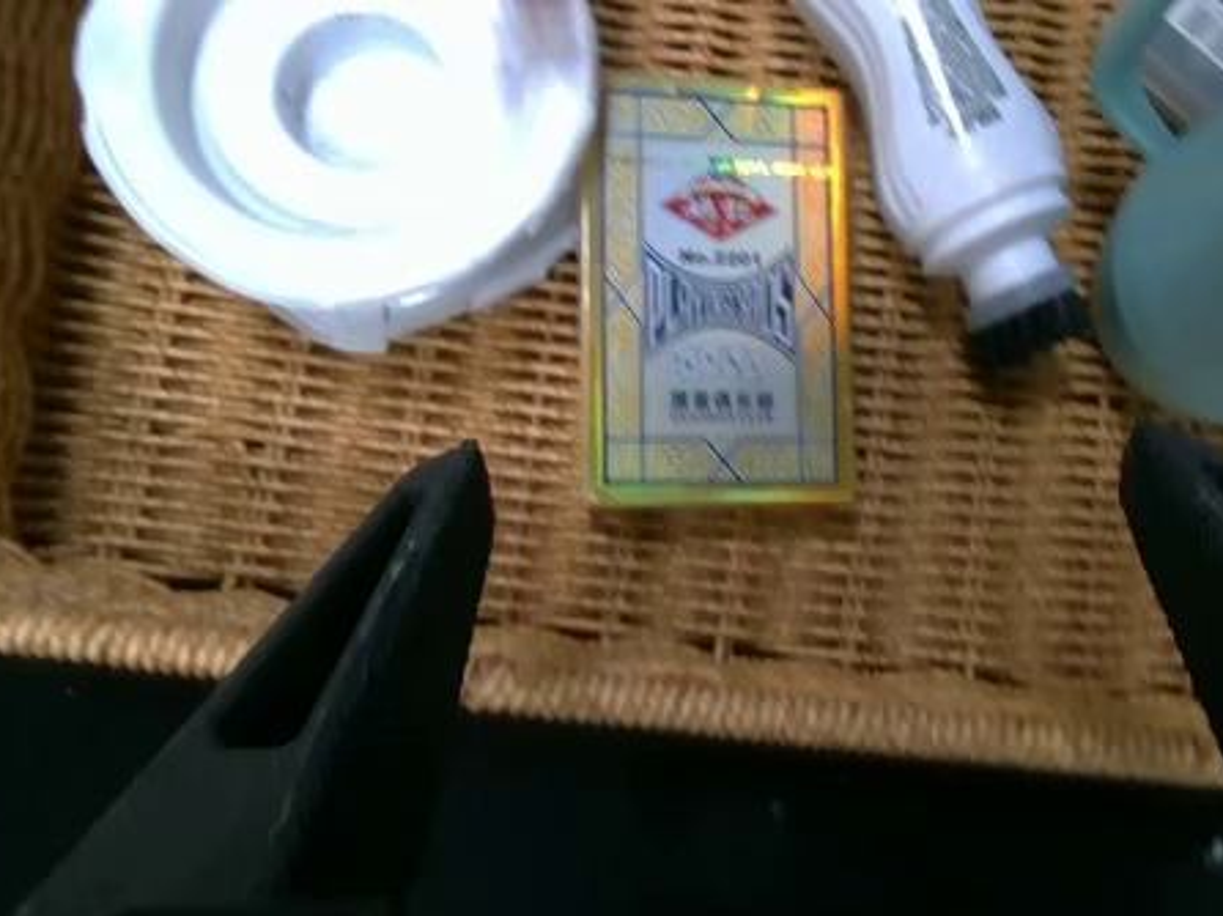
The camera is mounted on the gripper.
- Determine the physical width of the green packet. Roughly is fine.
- 6 centimeters.
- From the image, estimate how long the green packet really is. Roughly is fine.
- 10 centimeters.
